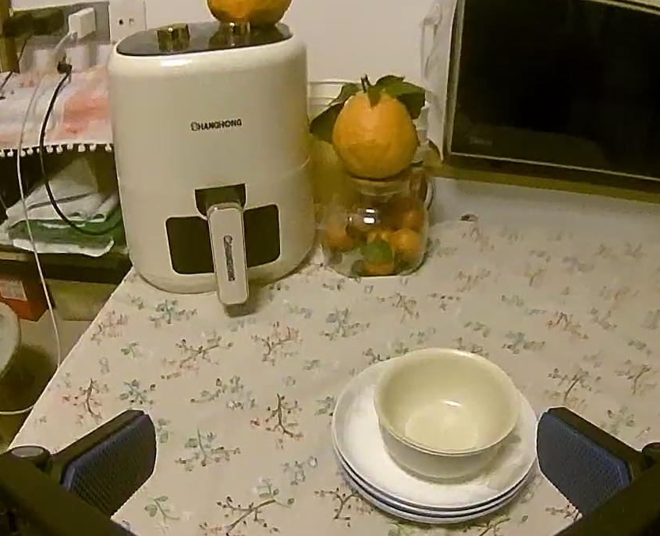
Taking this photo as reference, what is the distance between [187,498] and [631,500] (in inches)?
16.93

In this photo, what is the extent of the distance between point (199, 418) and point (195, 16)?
0.800m

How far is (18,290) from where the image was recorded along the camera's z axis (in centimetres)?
104.6

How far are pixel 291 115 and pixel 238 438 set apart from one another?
34.1cm

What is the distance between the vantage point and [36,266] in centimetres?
99.3

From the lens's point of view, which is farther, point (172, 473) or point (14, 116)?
point (14, 116)

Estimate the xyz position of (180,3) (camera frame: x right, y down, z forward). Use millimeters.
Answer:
(-282, -497, 1002)

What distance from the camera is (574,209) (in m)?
0.823

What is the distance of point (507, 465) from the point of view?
0.442 metres

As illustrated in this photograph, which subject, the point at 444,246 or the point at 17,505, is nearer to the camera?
the point at 17,505

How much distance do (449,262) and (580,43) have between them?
332 millimetres

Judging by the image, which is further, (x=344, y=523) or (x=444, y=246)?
(x=444, y=246)

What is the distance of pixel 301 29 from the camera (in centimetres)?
100.6

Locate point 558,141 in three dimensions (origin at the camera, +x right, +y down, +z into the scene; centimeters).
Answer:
(30.2, -16.9, 72.7)

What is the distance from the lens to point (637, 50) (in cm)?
63.8

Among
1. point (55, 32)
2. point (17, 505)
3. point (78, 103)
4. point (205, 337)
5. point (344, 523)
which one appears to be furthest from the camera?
point (55, 32)

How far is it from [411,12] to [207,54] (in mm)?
552

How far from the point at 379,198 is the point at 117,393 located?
1.205ft

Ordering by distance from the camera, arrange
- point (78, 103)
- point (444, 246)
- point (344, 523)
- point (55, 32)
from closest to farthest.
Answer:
point (344, 523)
point (444, 246)
point (78, 103)
point (55, 32)

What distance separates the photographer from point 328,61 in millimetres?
1032

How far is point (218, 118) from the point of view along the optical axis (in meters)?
0.570

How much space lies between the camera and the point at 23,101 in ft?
2.965

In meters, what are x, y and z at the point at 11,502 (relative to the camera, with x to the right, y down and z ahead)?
(-0.050, 0.036, 0.077)
